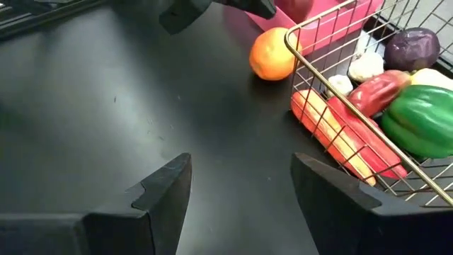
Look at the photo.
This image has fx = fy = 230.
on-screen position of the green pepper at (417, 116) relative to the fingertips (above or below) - Above.
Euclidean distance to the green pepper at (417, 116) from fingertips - 25.5 cm.
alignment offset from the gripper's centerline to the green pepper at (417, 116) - 20.5 cm to the right / 2.5 cm down.
